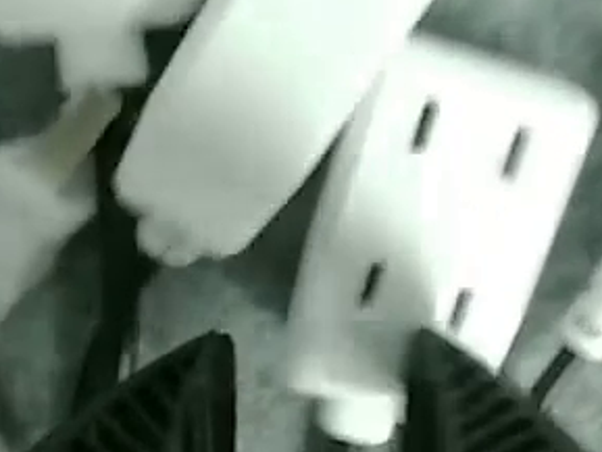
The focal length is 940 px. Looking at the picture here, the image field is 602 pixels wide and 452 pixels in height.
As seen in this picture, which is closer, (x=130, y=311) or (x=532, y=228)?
(x=532, y=228)

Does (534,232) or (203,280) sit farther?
(203,280)

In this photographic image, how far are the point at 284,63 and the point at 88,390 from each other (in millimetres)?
62

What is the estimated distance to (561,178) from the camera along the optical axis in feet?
0.397

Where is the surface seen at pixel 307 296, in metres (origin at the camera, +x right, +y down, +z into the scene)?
(0.001, 0.010, 0.127)

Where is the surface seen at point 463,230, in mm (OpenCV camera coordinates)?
(21, 1, 123)

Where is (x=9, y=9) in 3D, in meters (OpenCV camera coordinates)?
(-0.038, -0.028, 0.121)

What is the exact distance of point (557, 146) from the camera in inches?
4.71

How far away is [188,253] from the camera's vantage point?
0.132 m

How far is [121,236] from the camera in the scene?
5.56 inches

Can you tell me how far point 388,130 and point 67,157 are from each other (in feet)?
0.141

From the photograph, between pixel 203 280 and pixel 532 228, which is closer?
pixel 532 228

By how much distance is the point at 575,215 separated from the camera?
13.7 centimetres

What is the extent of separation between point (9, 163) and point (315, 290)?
1.72 inches

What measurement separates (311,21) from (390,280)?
35mm

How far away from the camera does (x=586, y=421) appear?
0.470 ft

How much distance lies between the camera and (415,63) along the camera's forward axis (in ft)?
0.390

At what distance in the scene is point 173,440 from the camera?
0.353 feet

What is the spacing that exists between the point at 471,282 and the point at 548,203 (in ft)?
0.047

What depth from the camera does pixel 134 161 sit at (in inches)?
4.93
